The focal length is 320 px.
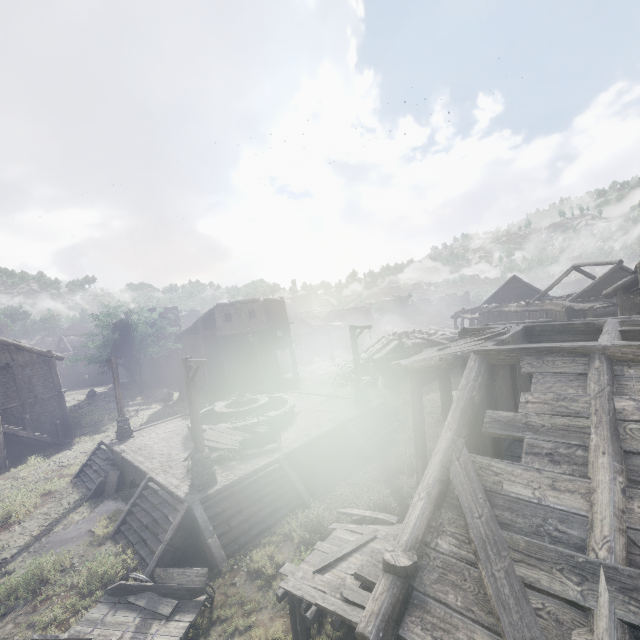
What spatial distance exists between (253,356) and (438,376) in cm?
2596

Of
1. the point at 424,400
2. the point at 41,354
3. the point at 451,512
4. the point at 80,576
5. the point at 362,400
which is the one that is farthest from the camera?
the point at 41,354

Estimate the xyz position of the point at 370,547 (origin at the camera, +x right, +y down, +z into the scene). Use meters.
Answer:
(1.21, 5.46, 7.68)

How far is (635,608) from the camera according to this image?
11.9 feet

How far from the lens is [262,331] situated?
3259cm

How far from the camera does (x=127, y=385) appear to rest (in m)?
43.3

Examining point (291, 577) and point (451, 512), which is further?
point (291, 577)

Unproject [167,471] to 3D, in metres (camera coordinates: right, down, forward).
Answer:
(-6.45, 6.41, 13.54)

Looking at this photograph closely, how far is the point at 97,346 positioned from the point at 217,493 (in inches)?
1311

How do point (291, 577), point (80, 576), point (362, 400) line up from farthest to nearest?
point (362, 400), point (80, 576), point (291, 577)

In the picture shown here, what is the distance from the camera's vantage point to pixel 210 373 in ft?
127

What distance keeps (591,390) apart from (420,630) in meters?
5.13

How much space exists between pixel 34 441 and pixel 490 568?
31.2 meters

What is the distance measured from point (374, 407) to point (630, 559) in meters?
14.4

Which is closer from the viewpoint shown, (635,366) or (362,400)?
(635,366)

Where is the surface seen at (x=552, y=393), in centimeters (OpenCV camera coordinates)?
(475, 150, 653)

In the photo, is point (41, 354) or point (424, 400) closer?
point (424, 400)

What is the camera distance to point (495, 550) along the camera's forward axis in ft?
15.5

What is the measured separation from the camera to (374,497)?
11.6m

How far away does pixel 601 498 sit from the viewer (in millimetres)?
4668

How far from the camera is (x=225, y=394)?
1276 inches

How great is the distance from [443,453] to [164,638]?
734 cm

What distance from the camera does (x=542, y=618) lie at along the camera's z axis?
3.97 meters
